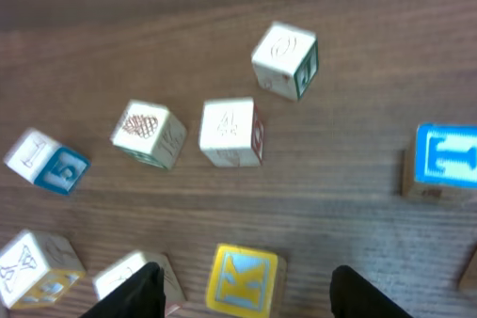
Prompt: Please report the left/right offset of the white cube at (286, 52) from the gripper. Report lengths in cm. Digits only. Count right as positive.
Response: 1.8

Prompt: Estimate the camera's range to the whitish cube at (150, 133). Report lengths in cm. Digits only.
Response: 18.4

Prompt: Find the gripper-frame vertical offset from the pointing axis to the whitish cube at (150, 133). Report lengths in cm. Digits only. Positive means down.
Response: -1.4

Prompt: Does aligning the hand with the whitish cube at (150, 133) involve moving right? Reply YES or NO.
Response: NO

